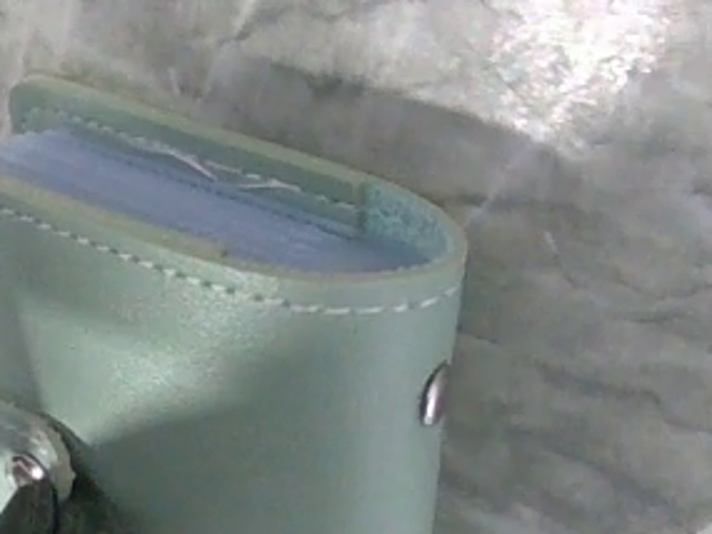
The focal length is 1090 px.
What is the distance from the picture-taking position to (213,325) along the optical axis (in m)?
0.111

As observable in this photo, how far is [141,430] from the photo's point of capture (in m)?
0.125

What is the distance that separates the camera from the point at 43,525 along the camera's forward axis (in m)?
0.117

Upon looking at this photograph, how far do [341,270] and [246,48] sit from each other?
29 mm

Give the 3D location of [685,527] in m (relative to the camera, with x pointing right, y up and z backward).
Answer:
(0.033, -0.027, -0.120)

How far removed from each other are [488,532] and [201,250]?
0.175ft

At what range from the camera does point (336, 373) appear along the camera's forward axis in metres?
0.110

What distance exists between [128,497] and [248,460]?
0.022 metres

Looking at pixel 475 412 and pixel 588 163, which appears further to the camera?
pixel 475 412

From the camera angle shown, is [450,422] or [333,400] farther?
[450,422]

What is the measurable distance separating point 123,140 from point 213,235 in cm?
2.5

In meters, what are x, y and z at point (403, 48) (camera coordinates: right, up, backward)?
(0.004, 0.022, -0.114)

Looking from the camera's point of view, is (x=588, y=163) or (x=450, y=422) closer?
(x=588, y=163)

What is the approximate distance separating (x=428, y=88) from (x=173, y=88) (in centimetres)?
3.6

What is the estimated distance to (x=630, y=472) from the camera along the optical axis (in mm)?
121

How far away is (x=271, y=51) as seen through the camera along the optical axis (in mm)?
124

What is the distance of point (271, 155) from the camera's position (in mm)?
127

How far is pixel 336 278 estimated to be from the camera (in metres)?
0.106

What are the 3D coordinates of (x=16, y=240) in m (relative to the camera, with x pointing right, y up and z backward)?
(-0.040, 0.003, -0.123)

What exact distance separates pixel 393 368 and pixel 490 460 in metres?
0.027

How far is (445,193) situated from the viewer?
11.9 cm
